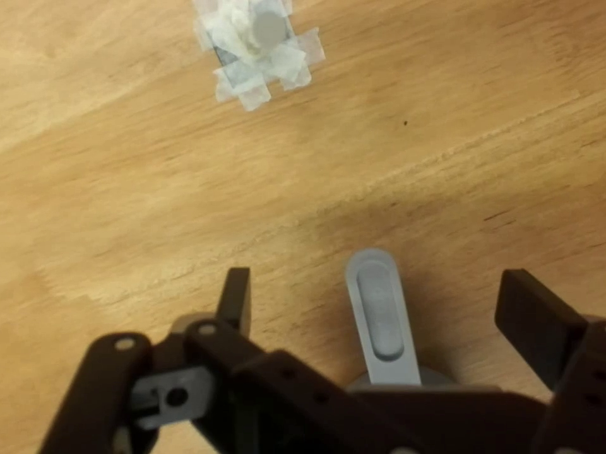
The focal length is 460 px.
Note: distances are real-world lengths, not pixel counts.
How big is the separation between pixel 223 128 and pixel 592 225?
17.5cm

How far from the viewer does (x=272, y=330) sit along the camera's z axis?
0.240 m

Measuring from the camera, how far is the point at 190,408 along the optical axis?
4.51 inches

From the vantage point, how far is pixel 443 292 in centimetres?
23.3

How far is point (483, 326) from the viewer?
0.240 m

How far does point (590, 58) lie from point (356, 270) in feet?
0.432

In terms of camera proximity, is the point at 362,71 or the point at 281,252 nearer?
the point at 362,71

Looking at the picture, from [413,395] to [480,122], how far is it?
0.470 ft

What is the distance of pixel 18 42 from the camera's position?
0.187m

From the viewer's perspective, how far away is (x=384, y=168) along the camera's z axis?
209 millimetres

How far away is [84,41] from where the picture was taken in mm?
187

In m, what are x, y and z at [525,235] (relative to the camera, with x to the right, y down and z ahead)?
(0.104, 0.004, 0.222)

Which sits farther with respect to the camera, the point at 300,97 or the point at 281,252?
the point at 281,252

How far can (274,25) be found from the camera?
0.185 m

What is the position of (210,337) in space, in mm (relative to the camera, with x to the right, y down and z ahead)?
(-22, 27, 111)

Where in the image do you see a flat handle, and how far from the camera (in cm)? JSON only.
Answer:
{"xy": [382, 316], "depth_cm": 17.3}

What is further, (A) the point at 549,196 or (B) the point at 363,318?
(A) the point at 549,196

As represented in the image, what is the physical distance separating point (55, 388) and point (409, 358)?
19.8 cm
